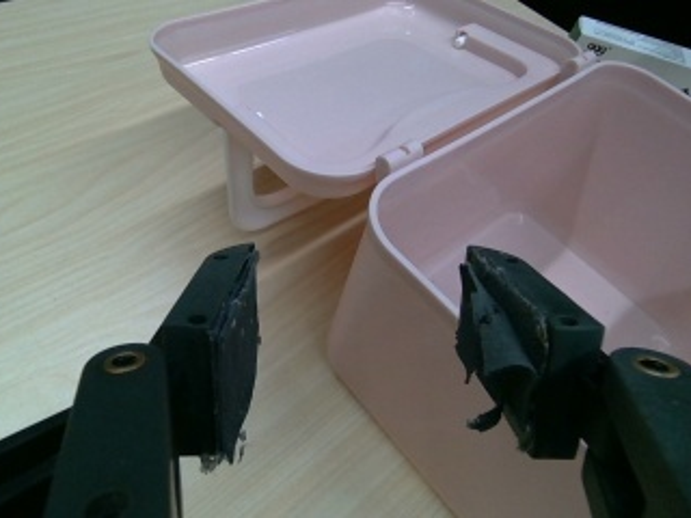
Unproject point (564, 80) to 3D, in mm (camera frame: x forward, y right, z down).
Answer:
(265, 121, -99)

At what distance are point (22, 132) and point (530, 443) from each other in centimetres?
37.2

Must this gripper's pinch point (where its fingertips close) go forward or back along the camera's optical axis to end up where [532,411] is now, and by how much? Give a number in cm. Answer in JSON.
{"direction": "back", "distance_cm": 3.6}

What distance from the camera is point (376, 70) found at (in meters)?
0.290

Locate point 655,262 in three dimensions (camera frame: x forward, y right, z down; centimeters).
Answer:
(31.2, 20.0, 0.2)

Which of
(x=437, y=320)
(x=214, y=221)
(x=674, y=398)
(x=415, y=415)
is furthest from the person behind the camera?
(x=214, y=221)

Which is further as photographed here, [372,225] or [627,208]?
[627,208]

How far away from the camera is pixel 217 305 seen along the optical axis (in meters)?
0.077

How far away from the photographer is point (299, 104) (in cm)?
25.5

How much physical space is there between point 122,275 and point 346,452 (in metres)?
0.165

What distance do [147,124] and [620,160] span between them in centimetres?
32.6

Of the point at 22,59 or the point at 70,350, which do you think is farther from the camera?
the point at 22,59

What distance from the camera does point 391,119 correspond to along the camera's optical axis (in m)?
0.253

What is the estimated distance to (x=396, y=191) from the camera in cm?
19.0

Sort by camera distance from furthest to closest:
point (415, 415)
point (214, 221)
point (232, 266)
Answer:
point (214, 221) → point (415, 415) → point (232, 266)

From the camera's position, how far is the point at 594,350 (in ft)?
0.247

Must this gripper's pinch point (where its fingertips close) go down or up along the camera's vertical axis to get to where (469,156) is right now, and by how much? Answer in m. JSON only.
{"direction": "up", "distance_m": 0.056}

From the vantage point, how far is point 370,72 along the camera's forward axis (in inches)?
11.33

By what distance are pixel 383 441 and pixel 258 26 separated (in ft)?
0.829

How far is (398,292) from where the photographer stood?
0.175 metres

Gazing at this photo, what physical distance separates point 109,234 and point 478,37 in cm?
27.2

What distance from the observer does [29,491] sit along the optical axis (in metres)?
0.060

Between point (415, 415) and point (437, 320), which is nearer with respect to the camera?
point (437, 320)

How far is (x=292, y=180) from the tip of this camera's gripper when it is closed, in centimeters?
9.6

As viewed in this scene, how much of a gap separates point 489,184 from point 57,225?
0.875 ft

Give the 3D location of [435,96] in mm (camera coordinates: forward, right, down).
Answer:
(272, 51, -94)

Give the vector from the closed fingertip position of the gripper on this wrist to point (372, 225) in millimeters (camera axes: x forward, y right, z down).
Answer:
(54, 6, -19)
